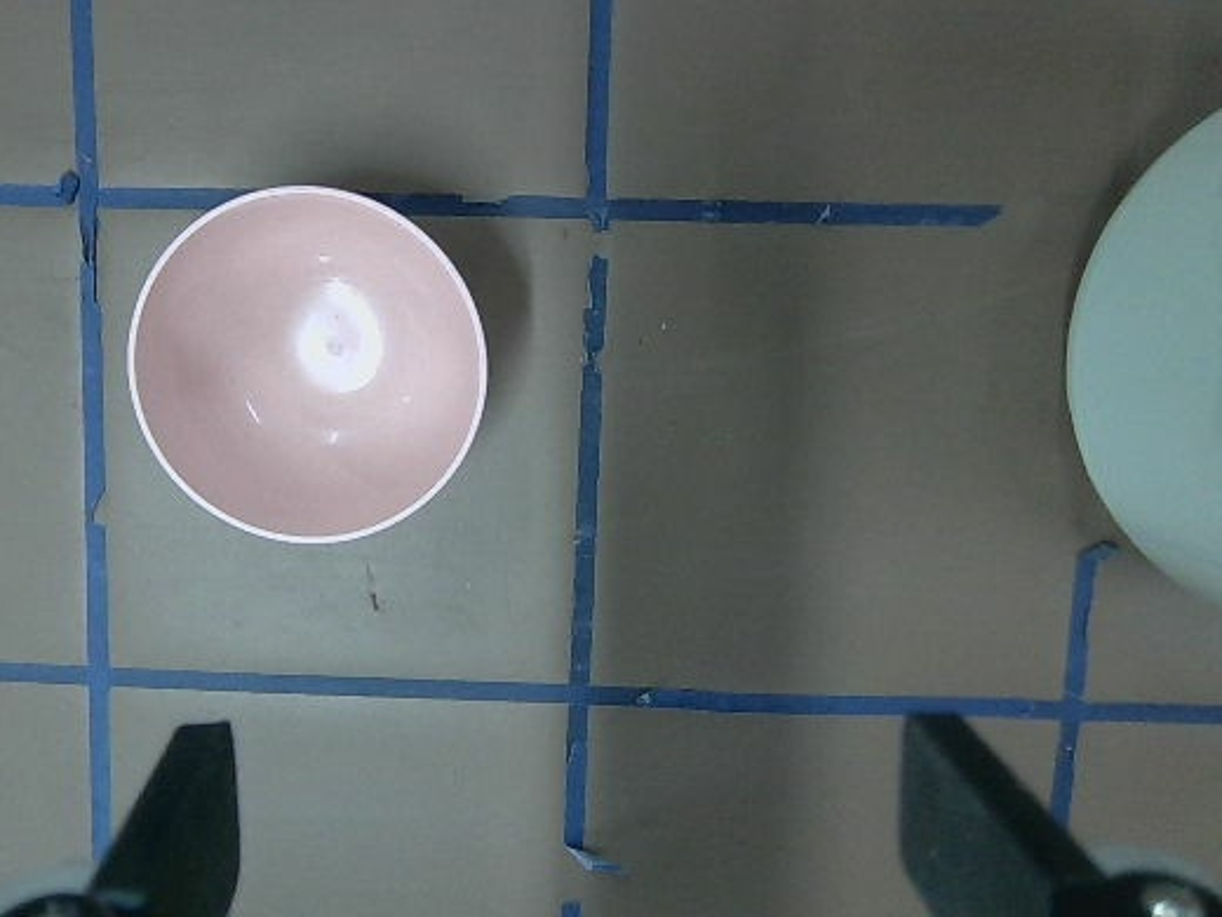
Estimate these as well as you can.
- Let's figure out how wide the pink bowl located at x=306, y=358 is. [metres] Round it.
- 0.15 m
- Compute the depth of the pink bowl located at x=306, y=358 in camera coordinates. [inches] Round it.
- 20 in
